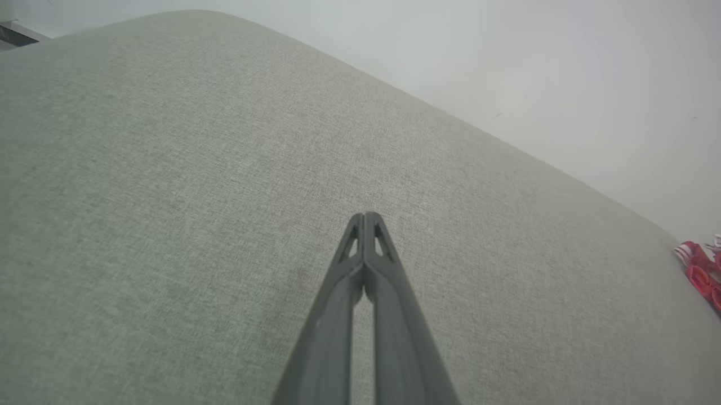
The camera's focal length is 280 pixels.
From the viewpoint, pixel 492,143 is farther than pixel 138,152 by approximately 22.4 centimeters.
Seen from the camera, pixel 499,112 lies at a depth of 61.1 centimeters.
Going straight from pixel 492,143 to pixel 580,176 covers 46.5 centimeters.
